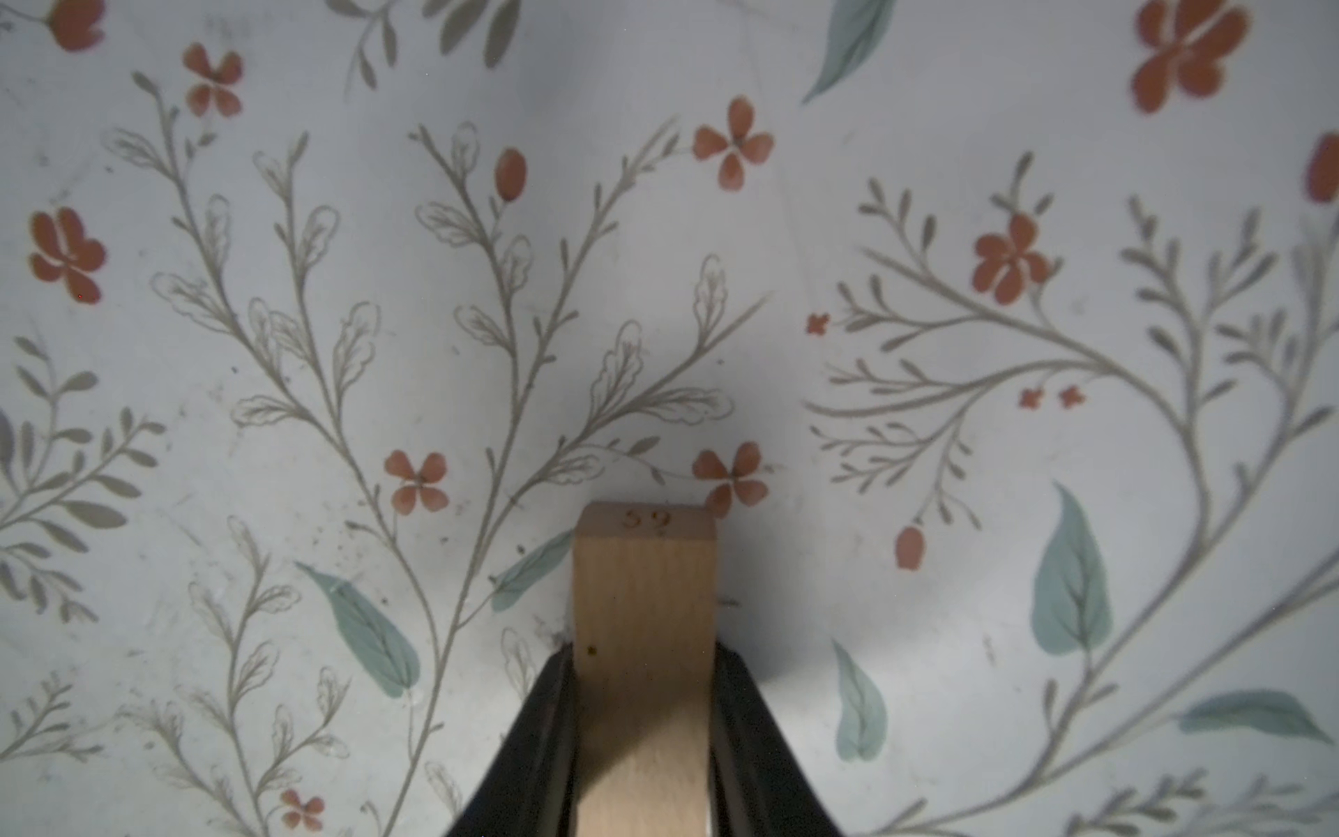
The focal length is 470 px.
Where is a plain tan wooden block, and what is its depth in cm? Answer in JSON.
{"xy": [644, 550], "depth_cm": 8.0}
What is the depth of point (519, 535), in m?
0.096
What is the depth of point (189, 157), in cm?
8.7
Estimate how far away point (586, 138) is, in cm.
8.1
